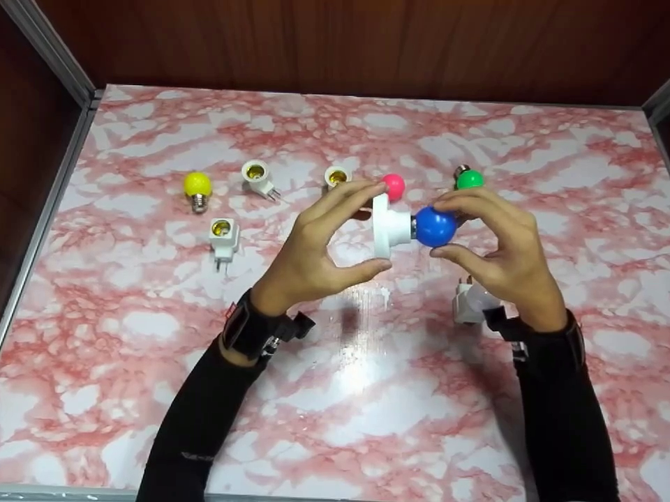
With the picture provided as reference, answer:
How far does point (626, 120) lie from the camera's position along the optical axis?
0.750 meters

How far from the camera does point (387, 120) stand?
2.391 feet

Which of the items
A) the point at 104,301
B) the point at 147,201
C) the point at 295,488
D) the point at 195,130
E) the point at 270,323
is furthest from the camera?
the point at 195,130

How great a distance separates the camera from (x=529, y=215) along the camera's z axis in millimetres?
362

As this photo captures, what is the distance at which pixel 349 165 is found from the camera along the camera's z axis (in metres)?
0.682

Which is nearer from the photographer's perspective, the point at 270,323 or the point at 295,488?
the point at 270,323

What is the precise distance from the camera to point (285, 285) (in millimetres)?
374

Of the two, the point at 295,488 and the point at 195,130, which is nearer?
the point at 295,488

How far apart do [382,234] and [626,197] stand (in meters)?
0.581

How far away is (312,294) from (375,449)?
266 millimetres

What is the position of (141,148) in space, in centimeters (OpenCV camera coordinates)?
(-36.2, -19.1, 68.2)

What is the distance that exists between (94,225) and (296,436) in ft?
1.566

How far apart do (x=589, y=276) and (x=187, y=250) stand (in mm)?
664

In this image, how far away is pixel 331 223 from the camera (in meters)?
0.358

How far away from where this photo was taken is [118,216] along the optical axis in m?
0.624

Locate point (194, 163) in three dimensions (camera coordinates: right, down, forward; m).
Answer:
(-0.257, -0.160, 0.670)

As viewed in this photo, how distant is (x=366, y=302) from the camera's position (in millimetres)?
575

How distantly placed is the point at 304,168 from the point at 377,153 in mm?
141

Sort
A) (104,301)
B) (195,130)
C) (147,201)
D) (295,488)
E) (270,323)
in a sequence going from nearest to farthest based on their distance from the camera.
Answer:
(270,323), (295,488), (104,301), (147,201), (195,130)

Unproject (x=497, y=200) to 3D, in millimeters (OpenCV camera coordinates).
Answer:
(160, -50, 364)

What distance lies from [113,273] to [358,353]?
0.406 m

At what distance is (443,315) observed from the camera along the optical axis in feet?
1.875

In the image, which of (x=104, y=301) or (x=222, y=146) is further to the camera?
(x=222, y=146)
